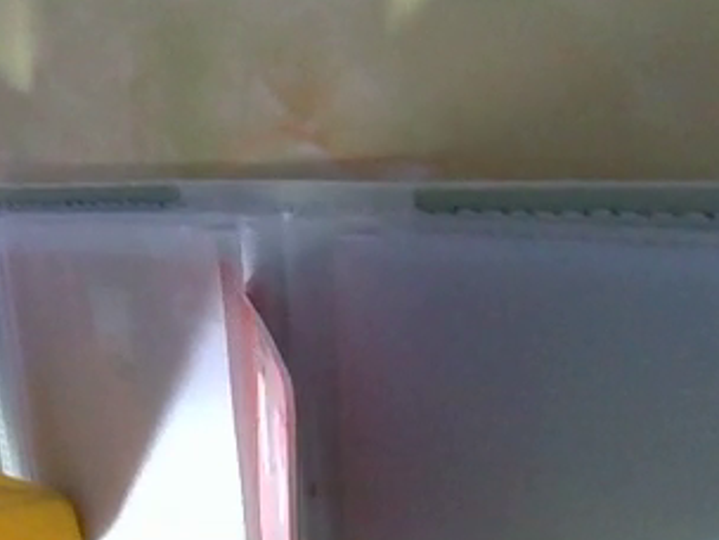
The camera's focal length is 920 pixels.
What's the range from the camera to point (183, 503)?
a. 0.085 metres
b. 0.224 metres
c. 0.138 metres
c.
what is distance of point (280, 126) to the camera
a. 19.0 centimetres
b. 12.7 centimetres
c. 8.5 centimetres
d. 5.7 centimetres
b.
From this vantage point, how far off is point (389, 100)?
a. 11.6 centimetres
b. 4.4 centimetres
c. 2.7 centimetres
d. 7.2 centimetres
a.
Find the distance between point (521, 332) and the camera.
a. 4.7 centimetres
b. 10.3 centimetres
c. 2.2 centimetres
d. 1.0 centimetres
b.
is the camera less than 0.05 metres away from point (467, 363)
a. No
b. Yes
a.
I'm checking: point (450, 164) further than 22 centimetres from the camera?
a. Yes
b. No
b.
